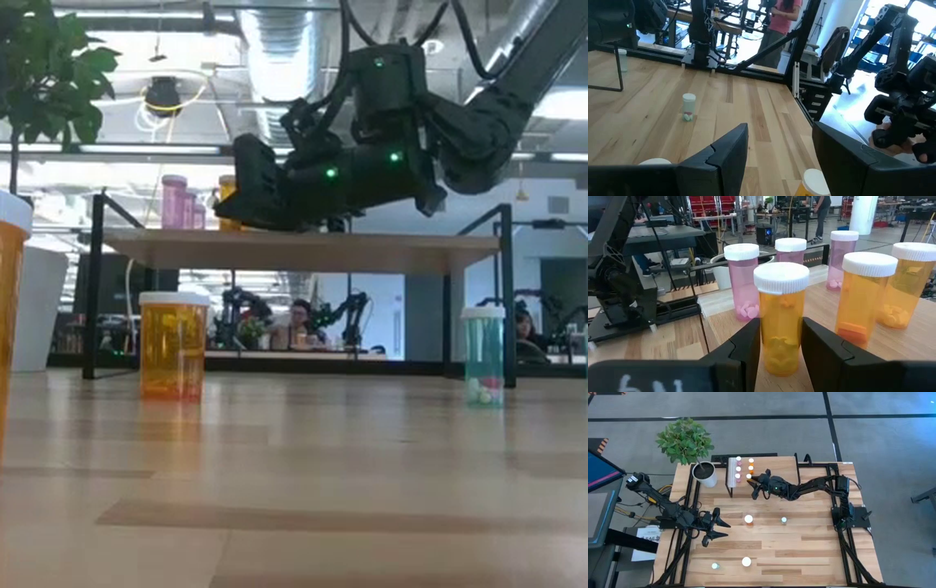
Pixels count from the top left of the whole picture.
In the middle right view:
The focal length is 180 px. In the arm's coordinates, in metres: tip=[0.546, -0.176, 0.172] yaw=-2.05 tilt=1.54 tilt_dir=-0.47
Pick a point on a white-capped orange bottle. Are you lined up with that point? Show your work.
White-capped orange bottle: at (781, 324)
Going straight down, the gripper lands at: (781, 324)
Gap right in the picture ≈ -0.001 m
Gap up in the picture ≈ -0.016 m
Picture right, in the arm's axes = (cos(yaw), sin(yaw)) = (cos(-2.05), sin(-2.05)) = (-0.461, -0.887)
Picture up, in the arm's axes = (-sin(yaw), cos(yaw)) = (0.887, -0.461)
Move = gap right × picture right + gap up × picture up = -0.001 × (-0.461, -0.887) + (-0.016) × (0.887, -0.461) = (-0.014, 0.008) m
Target = tip + move = (0.546, -0.176) + (-0.014, 0.008) = (0.532, -0.168) m
Distance to move = √((-0.014)² + 0.008²) = 0.016 m
Lined up (within 0.02 m)? 0.016 < 0.02, so yes
